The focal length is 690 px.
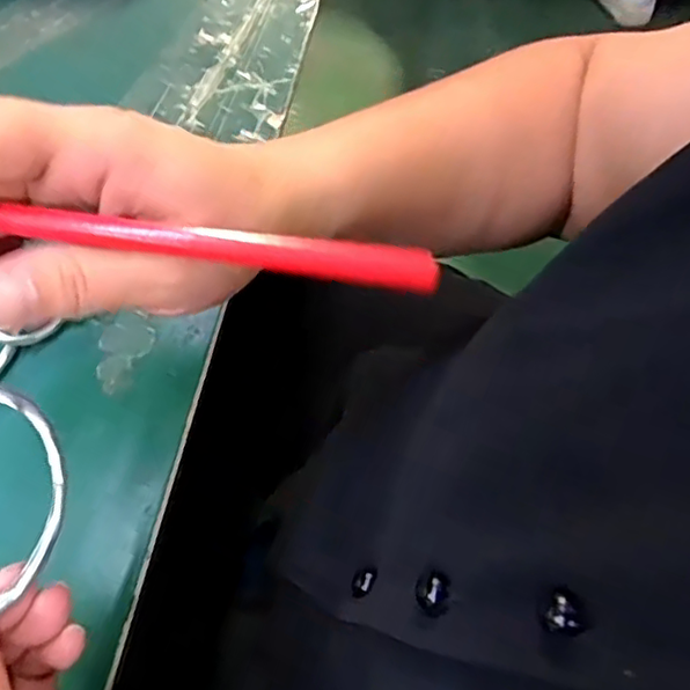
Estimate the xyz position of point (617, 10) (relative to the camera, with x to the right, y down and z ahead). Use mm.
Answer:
(538, -678, 1389)

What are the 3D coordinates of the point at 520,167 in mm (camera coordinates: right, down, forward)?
(72, -78, 300)

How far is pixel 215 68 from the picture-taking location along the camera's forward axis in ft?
1.246

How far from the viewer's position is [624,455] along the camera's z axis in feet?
0.672

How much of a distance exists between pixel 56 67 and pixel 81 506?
242 millimetres

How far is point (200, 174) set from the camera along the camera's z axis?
0.644 feet

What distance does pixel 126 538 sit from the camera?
29.8cm

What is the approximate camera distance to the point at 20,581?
0.674 feet

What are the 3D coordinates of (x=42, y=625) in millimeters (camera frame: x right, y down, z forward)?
(-92, 81, 213)

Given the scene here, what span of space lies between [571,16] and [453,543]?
1586 millimetres

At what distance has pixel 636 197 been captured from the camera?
0.240 metres

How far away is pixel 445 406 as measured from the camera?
10.69 inches

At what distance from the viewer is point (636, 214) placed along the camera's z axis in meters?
0.238

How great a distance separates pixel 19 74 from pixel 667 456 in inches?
14.18

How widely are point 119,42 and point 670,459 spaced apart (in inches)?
13.81

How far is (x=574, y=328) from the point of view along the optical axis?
23.6cm

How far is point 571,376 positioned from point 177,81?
27.2cm
